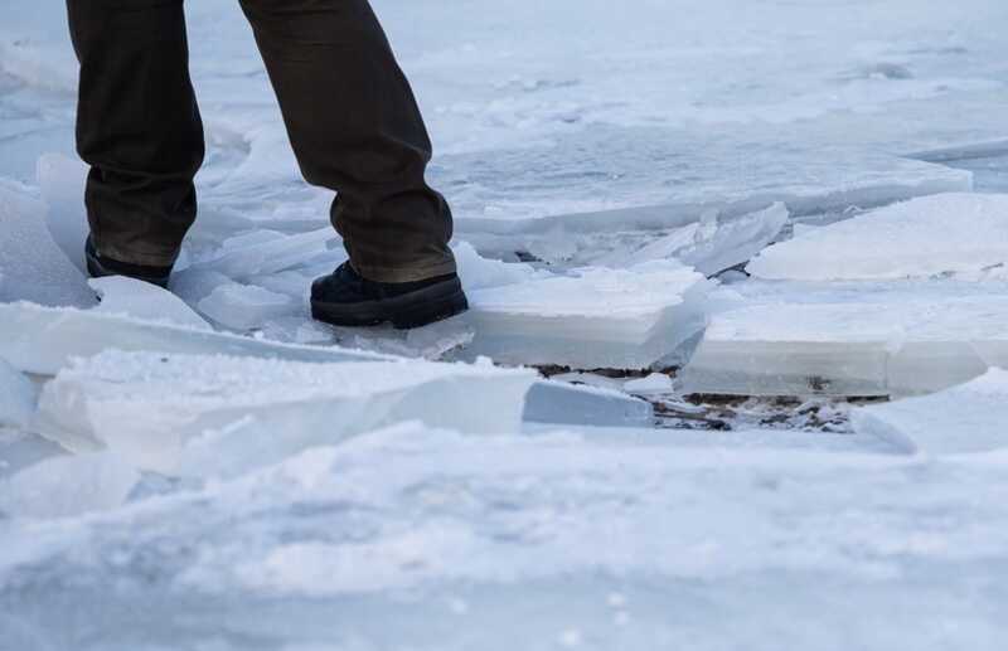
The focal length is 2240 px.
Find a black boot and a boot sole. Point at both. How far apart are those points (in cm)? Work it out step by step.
Black boot: at (384, 300), depth ≈ 392.7 cm
Boot sole: at (397, 309), depth ≈ 392.4 cm
Difference in the image plane ≈ 2.7 cm
Depth difference = 392.7 - 392.4 = 0.3 cm
Straight-line distance = √(difference in the image plane² + depth difference²) = √(2.7² + 0.3²) = 2.7 cm
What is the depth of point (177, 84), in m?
4.073
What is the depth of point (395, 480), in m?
2.766
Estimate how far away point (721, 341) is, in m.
3.756
